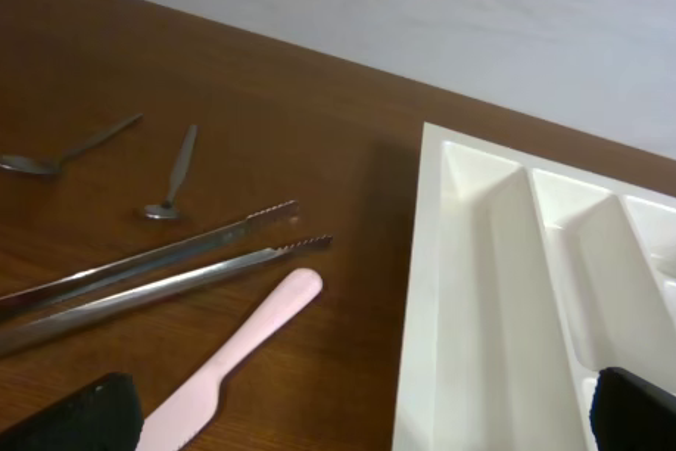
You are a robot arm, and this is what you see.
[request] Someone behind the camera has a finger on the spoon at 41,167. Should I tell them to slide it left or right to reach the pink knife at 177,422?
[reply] right
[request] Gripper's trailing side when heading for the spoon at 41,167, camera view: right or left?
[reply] right
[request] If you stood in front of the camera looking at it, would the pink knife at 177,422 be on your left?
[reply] no
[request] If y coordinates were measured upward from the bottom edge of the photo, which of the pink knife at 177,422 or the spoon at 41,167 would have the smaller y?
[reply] the pink knife
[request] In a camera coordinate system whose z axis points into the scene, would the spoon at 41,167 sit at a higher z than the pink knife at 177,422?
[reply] yes
